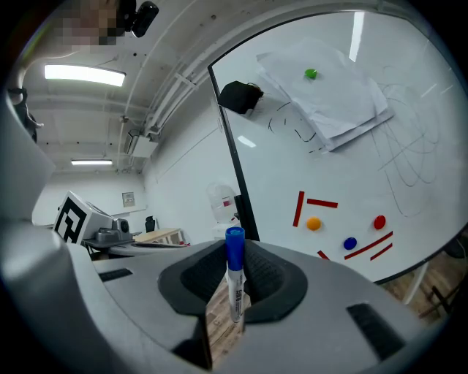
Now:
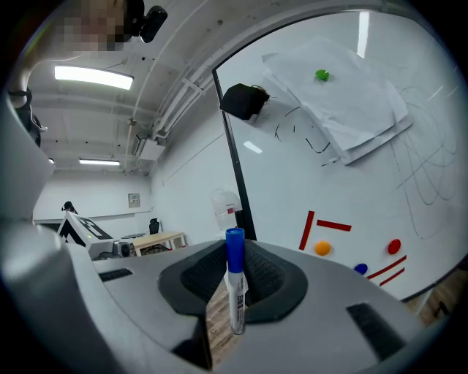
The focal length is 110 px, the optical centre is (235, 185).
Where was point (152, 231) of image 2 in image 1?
[148, 229]
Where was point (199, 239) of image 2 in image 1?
[197, 235]
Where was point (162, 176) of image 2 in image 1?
[156, 173]
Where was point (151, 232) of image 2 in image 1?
[147, 230]
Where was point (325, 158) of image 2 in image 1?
[311, 146]
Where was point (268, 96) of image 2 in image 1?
[262, 93]
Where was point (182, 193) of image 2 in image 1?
[177, 189]
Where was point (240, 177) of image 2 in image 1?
[238, 166]
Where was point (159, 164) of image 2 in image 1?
[152, 161]
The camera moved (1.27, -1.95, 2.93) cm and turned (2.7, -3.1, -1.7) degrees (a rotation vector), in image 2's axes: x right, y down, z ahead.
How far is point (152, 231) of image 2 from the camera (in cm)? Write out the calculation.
Same point in image 1: (148, 229)
Lens distortion: too large to triangulate
Depth ≈ 290.1 cm
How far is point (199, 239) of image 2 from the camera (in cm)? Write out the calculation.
Same point in image 1: (197, 235)
Lens distortion: too large to triangulate
Depth ≈ 190.4 cm
